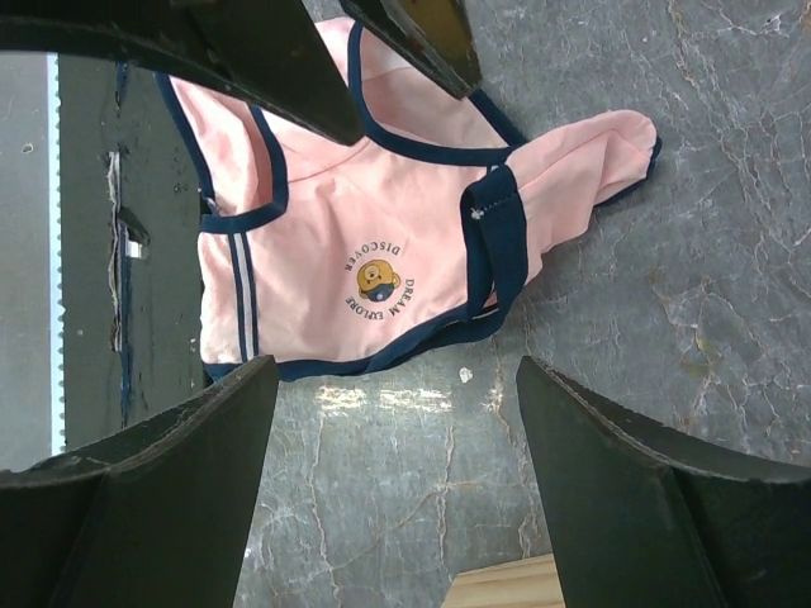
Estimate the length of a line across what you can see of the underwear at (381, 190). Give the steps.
Real size ≈ 20.2 cm
Edges: (202, 219), (659, 146)
Size in pixels = √((659 − 202)² + (219 − 146)²) = 463 px
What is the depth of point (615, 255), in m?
0.219
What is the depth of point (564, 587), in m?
0.112
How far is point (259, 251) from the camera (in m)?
0.228
